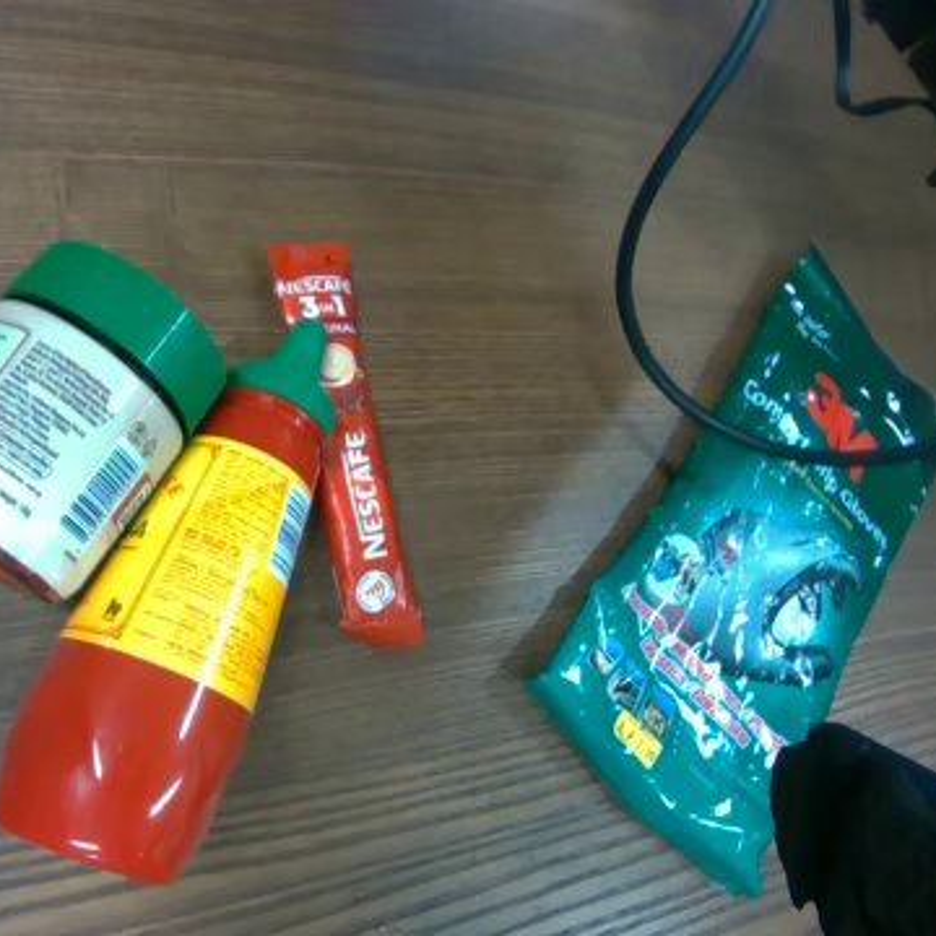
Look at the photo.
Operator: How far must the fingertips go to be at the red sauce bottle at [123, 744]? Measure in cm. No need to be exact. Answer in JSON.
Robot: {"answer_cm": 14}
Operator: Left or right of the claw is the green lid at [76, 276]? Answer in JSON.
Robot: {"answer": "left"}
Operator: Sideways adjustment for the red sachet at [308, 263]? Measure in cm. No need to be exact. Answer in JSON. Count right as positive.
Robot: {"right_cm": -3}
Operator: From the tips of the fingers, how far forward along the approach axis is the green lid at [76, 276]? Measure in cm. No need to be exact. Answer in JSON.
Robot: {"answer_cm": 15}
